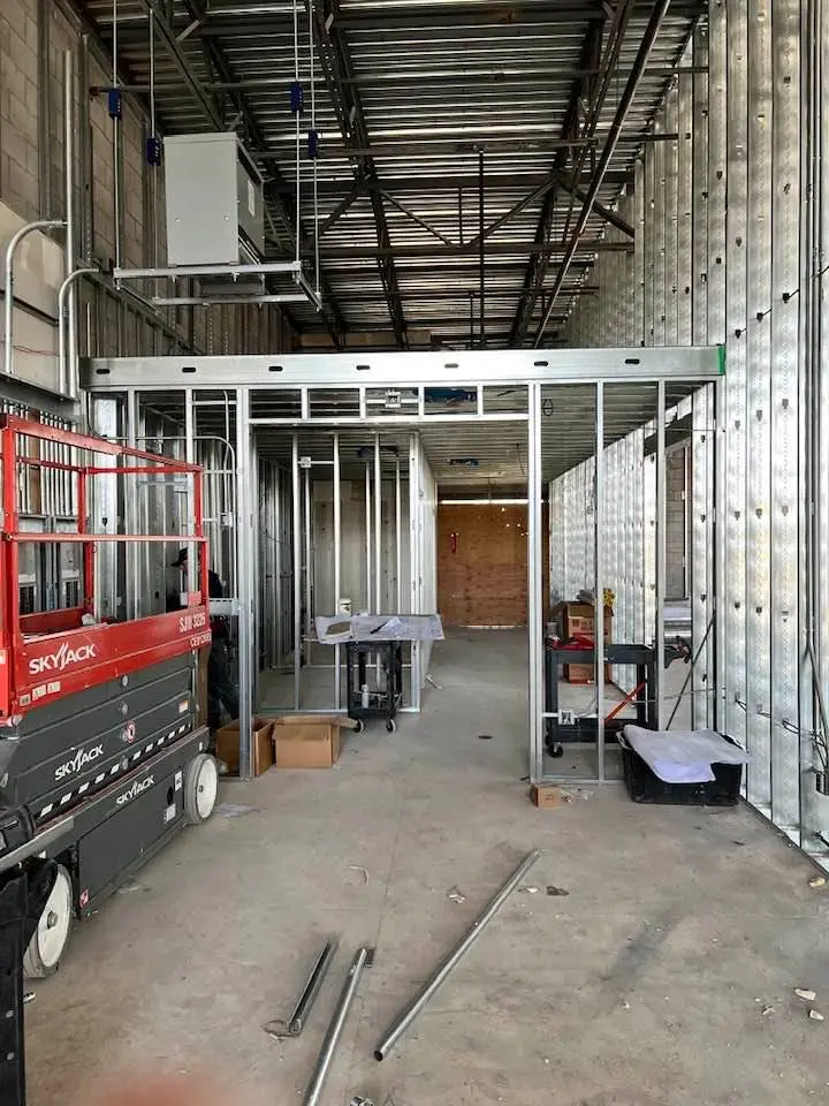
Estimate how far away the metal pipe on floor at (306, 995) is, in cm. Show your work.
Edge pixels: (338, 939), (270, 1035)
Actual size ~ 45.4 cm
Apparent size = sqrt((338 - 270)**2 + (1035 - 939)**2) = 118 px
Focal length ~ 700 px
Distance from the camera = focal length * actual size / apparent size = 700 * 45.4 / 118 = 269.3 cm
